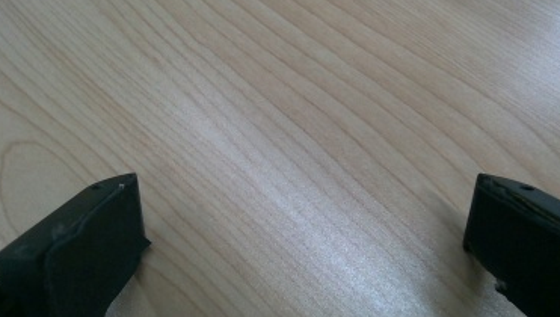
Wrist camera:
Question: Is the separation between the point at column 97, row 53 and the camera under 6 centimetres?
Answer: No

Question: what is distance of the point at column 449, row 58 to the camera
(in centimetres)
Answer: 13.0 centimetres

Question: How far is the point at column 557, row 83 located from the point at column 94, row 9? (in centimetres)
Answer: 18.9 centimetres

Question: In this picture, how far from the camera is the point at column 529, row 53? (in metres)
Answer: 0.131 metres

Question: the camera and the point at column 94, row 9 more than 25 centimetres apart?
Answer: No

